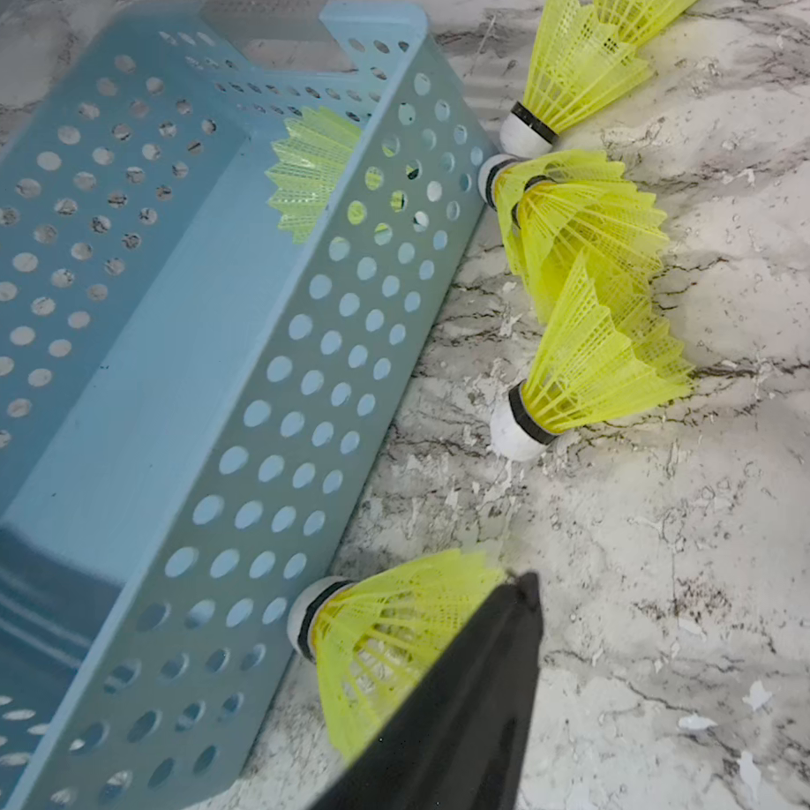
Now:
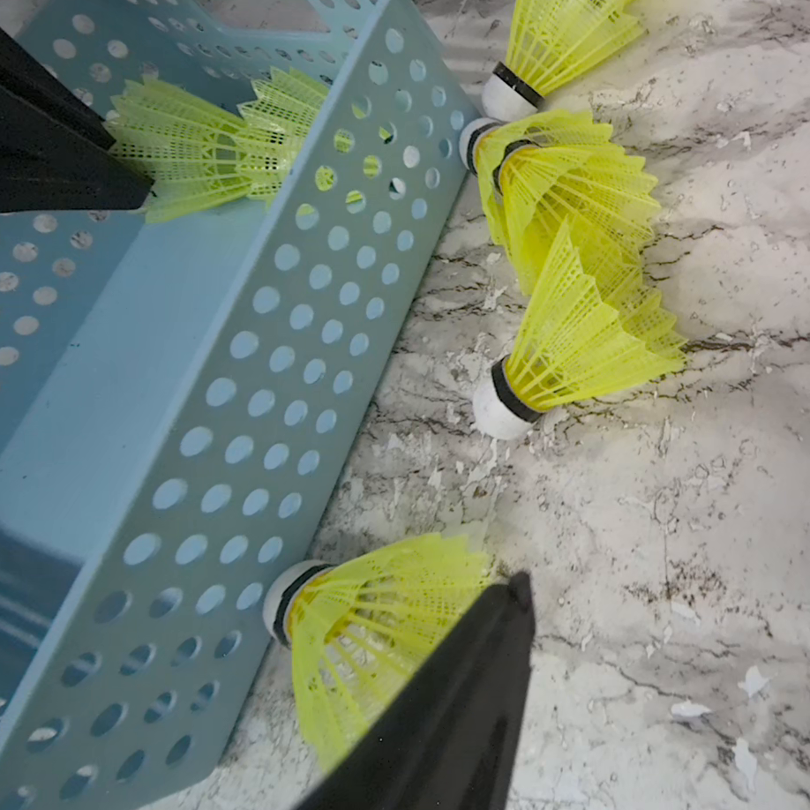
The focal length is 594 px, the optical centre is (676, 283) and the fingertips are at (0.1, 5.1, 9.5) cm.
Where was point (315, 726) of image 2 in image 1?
[342, 735]
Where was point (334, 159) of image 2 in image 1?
[365, 193]
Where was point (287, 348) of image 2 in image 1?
[317, 372]
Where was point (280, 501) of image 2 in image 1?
[305, 519]
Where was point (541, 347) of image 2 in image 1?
[557, 372]
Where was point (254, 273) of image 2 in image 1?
[291, 301]
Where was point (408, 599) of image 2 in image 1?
[426, 615]
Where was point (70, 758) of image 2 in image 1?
[108, 763]
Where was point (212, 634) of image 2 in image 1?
[239, 647]
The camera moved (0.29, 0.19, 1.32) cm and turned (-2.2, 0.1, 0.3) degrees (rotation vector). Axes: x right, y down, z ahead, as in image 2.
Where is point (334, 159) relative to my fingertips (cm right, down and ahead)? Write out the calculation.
Same point in image 1: (365, 193)
Lens distortion: small
Without the rotation = (365, 193) rotated by (2.2, -0.1, -0.3) degrees = (361, 171)
Disparity in x = 361 − 334 = 27 px
Pixels from centre = 361 − 676 = -315 px
Depth = (focal length × move right − pixels from centre × move ahead) / disparity = (594 × 0.29 − (-315) × 1.32) / 27 = (172.26 − (-415.8)) / 27 = 588.06 / 27 = 21.8 cm
Right of the camera ≈ -12.6 cm
Down from the camera ≈ -4.2 cm
Offset = (right, down, depth) − fingertips = (-12.6, -4.2, 21.8) − (0.1, 5.1, 9.5) = (-12.7, -9.3, 12.3) cm
Between the fingers? no
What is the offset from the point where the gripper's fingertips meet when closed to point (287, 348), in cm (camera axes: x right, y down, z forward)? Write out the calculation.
Same point in image 1: (317, 372)
Lens distortion: small
Without the rotation = (317, 372) rotated by (2.2, -0.1, -0.3) degrees = (318, 351)
Disparity in x = 318 − 287 = 31 px
Pixels from centre = 318 − 676 = -358 px
Depth = (focal length × move right − pixels from centre × move ahead) / disparity = (594 × 0.29 − (-358) × 1.32) / 31 = (172.26 − (-472.56)) / 31 = 644.82 / 31 = 20.8 cm
Right of the camera ≈ -13.7 cm
Down from the camera ≈ 2.1 cm
Offset = (right, down, depth) − fingertips = (-13.7, 2.1, 20.8) − (0.1, 5.1, 9.5) = (-13.8, -3.0, 11.3) cm
Between the fingers? no
